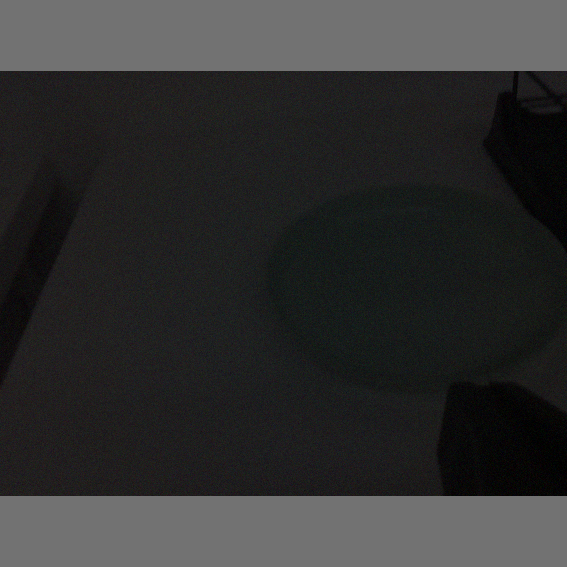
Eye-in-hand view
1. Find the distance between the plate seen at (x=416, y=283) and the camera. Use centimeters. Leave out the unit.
35.8
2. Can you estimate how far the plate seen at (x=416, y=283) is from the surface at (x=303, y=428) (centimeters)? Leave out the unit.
13.3
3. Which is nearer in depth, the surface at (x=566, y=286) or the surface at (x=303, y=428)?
surface at (x=303, y=428)
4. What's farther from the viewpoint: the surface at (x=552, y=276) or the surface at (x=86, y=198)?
surface at (x=86, y=198)
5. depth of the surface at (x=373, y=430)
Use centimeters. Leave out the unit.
27.9
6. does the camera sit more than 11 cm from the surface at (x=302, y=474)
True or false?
True.
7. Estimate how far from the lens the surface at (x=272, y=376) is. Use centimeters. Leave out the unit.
31.2
